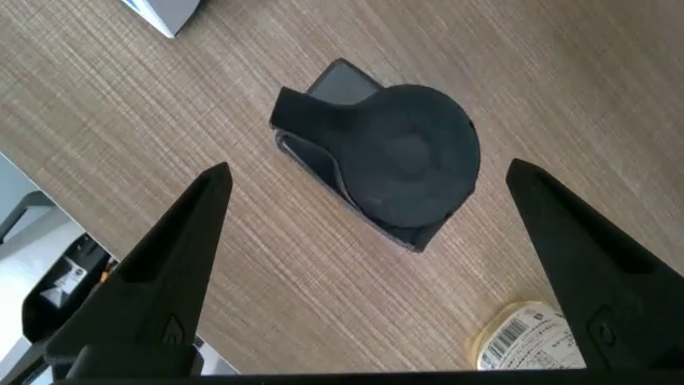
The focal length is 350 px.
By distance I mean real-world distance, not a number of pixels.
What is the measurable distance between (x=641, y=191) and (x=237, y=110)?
0.274 m

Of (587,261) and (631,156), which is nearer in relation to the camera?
(587,261)

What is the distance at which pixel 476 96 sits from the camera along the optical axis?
0.226 metres

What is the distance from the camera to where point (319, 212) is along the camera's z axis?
0.216 metres

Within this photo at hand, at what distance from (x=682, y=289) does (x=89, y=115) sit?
0.847 ft

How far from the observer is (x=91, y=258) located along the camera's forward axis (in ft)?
2.323

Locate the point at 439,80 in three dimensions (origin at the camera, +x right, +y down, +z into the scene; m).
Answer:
(0.061, -0.071, 0.222)

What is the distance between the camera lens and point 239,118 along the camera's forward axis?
20.9cm

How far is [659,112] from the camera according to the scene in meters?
0.242

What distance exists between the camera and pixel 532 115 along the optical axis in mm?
230

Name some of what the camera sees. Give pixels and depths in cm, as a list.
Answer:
- barcoded cylindrical container [525, 338]: 19.9 cm

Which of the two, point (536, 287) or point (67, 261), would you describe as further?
point (67, 261)

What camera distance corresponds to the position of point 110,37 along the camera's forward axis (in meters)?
0.200

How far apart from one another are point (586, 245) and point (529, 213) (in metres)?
0.027

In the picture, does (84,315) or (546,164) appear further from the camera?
(546,164)

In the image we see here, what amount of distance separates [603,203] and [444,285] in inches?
4.88

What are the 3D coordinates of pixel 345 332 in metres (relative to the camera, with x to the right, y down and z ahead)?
(0.002, 0.088, 0.220)

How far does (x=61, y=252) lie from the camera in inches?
26.16
